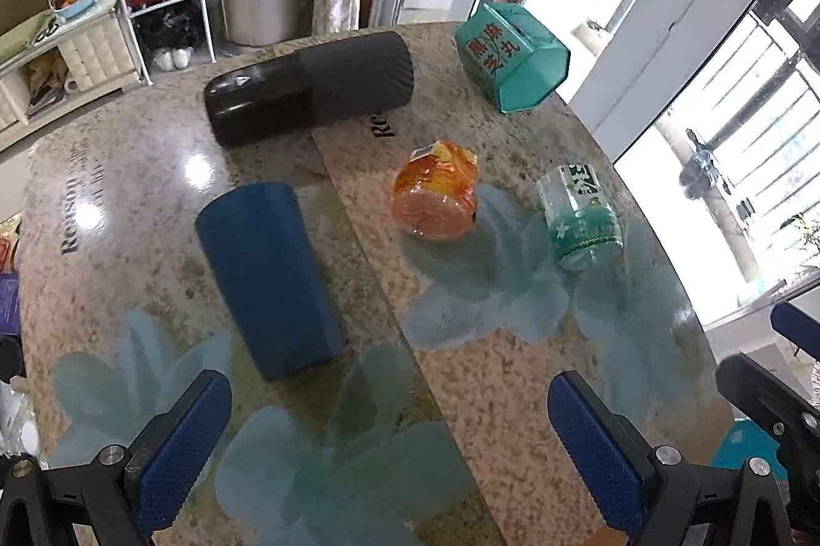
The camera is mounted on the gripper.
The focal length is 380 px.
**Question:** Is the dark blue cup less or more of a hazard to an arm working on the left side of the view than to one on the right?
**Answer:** More.

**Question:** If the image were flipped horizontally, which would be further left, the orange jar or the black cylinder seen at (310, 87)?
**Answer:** The orange jar.

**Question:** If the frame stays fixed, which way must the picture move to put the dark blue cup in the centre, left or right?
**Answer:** Right.

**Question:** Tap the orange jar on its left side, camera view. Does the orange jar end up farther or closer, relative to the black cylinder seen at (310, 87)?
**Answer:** Farther.

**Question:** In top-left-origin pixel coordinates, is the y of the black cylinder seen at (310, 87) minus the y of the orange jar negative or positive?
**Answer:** Negative.

